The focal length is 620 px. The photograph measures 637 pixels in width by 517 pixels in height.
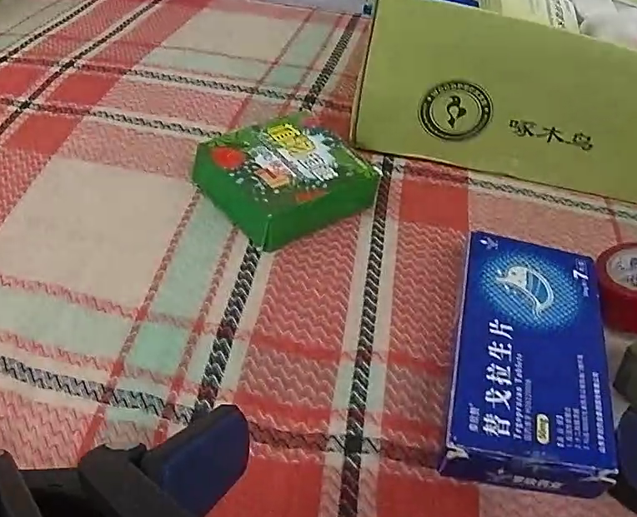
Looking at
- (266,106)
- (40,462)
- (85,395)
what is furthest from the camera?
(266,106)

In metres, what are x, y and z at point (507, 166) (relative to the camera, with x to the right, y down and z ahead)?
(0.095, -0.047, 0.301)

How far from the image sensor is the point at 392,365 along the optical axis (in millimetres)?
214

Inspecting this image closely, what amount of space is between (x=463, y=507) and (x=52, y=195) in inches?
8.32

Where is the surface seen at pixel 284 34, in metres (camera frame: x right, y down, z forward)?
(-0.027, -0.152, 0.405)

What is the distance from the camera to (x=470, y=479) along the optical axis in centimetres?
18.0

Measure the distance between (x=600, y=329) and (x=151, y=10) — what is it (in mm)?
377

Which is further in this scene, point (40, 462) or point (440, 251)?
point (440, 251)

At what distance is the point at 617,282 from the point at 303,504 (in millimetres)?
151

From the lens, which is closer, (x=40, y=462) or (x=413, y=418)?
(x=40, y=462)

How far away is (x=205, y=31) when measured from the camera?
1.312 ft

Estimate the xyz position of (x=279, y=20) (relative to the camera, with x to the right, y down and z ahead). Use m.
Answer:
(-0.032, -0.171, 0.425)

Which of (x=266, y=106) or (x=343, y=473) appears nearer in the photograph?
(x=343, y=473)

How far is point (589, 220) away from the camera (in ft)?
0.947

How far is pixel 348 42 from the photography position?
1.340ft

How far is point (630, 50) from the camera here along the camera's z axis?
9.68 inches

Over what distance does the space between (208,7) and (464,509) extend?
0.392m

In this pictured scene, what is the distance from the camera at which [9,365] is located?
0.193 meters

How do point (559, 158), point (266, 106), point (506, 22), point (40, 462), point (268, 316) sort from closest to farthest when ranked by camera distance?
point (40, 462) < point (268, 316) < point (506, 22) < point (559, 158) < point (266, 106)

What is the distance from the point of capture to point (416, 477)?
7.13 inches

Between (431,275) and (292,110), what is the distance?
0.436 ft

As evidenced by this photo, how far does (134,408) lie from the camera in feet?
0.619
